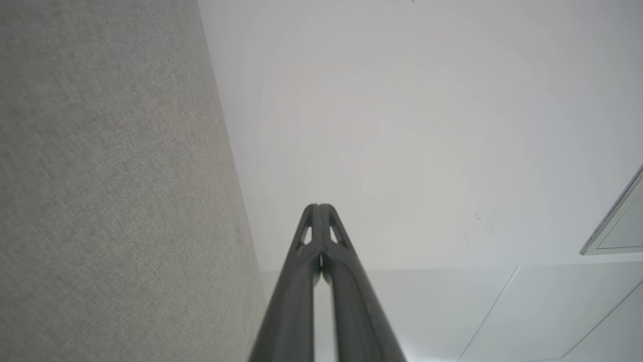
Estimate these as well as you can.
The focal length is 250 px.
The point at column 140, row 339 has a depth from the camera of 17cm.
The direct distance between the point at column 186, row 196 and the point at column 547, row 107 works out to 59cm.
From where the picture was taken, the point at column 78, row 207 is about 13cm away.
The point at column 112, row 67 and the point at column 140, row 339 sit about 19cm from each other.
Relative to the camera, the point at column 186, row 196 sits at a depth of 22cm.
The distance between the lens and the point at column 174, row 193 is 21cm.
